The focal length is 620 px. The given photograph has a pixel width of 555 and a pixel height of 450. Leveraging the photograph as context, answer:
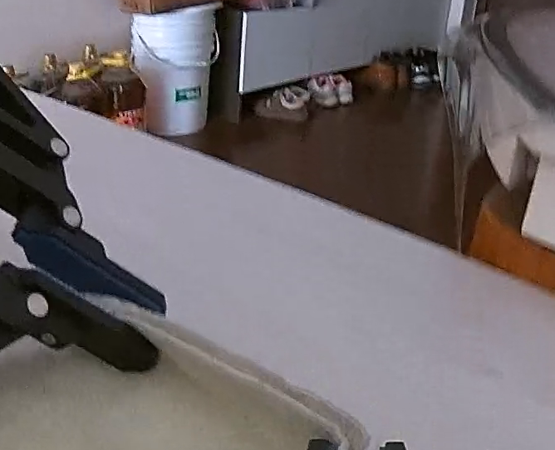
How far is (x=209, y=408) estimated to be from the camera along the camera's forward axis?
18.5 cm

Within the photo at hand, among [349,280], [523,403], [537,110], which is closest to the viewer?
[523,403]

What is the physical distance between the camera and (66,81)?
1778 mm

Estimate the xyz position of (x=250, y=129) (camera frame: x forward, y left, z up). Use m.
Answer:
(2.283, 0.103, 0.354)

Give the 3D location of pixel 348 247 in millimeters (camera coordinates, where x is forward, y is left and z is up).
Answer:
(309, -35, -11)

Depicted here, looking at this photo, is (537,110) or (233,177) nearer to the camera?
(537,110)

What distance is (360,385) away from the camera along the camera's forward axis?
0.219 metres

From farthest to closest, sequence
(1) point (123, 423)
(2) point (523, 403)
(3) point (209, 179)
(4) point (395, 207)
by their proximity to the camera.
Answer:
(4) point (395, 207), (3) point (209, 179), (2) point (523, 403), (1) point (123, 423)

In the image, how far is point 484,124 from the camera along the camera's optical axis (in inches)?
11.27

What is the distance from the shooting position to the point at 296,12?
2337 millimetres

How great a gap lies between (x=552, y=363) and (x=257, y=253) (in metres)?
0.146

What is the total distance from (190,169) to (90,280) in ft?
0.606

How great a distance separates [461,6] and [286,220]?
3276mm

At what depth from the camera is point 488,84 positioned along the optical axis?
0.295 meters

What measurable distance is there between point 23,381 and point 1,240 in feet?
0.426

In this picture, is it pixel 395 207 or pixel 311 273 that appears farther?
pixel 395 207

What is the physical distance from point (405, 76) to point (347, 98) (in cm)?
43.5

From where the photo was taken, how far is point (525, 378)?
8.81 inches

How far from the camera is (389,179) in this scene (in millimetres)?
2001

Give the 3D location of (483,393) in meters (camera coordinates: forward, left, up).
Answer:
(0.216, -0.077, -0.062)

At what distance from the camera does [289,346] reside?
0.238 metres

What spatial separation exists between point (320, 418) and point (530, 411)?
3.48 inches

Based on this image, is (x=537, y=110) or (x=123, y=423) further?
(x=537, y=110)
